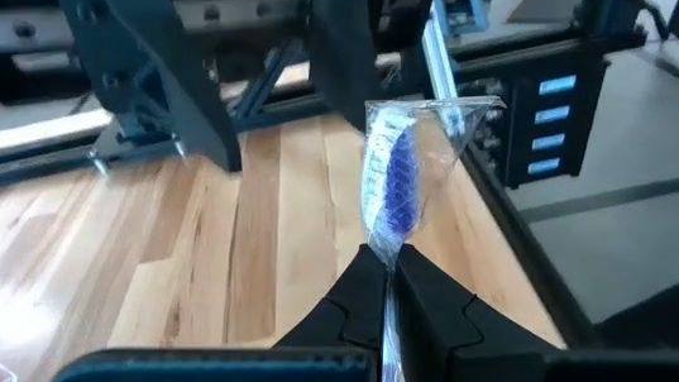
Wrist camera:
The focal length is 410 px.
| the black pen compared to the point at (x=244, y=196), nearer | Black pen not visible. |
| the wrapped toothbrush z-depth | 3 inches. |
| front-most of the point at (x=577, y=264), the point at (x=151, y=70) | The point at (x=151, y=70). |
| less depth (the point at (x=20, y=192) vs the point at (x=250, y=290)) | The point at (x=250, y=290). |
